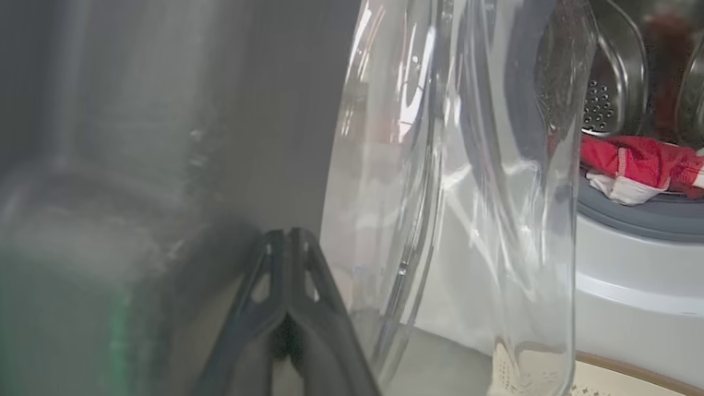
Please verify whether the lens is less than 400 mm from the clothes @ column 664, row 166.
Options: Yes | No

No

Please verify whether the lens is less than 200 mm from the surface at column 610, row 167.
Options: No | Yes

No

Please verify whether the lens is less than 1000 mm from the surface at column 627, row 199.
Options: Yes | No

Yes

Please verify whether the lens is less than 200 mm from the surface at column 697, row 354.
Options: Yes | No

No

